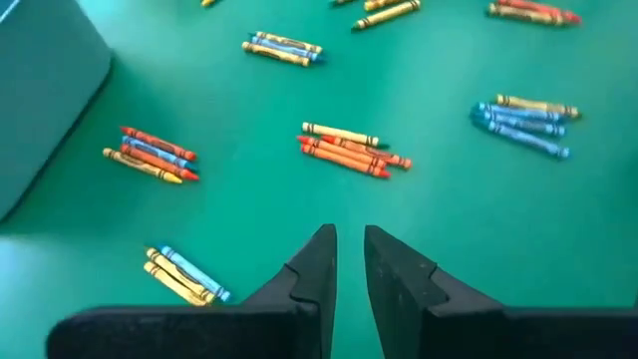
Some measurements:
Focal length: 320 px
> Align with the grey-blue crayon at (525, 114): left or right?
right
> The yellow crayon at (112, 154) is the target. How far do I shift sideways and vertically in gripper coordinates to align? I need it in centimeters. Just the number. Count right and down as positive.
(-22.7, 3.0)
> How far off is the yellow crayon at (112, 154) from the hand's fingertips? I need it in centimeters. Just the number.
32.0
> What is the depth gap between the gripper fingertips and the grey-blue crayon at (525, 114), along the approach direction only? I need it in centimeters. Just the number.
23.4
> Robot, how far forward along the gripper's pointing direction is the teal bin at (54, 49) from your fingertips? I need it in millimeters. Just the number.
216
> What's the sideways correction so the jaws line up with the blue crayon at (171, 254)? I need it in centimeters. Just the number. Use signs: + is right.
-14.9
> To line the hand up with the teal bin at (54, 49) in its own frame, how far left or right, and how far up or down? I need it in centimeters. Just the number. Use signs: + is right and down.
(-25.3, -7.0)
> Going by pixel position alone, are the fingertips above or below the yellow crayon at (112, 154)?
below
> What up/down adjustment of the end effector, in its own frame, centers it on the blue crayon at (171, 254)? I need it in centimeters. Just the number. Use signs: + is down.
10.9
